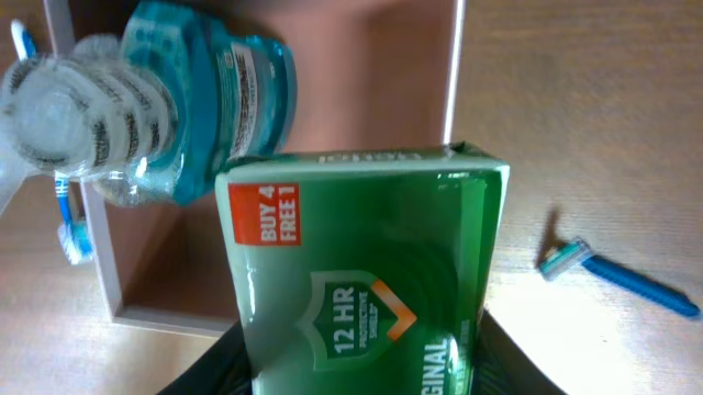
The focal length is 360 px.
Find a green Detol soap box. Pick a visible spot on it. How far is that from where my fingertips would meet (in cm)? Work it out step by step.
Where the fingertips would meet: pixel (347, 327), depth ≈ 9.5 cm
Green Detol soap box: pixel (359, 229), depth ≈ 6.4 cm
Ahead = object depth - fingertip depth = 6.4 - 9.5 = -3.1 cm
Right of the fingertips ≈ 0.2 cm
Down from the fingertips ≈ -2.9 cm
Distance = sqrt(ahead^2 + right^2 + down^2) = sqrt((-3.1)^2 + 0.2^2 + (-2.9)^2) = 4.2 cm
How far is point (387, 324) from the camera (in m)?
0.068
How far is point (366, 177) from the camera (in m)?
0.062
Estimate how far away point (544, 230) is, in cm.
26.3
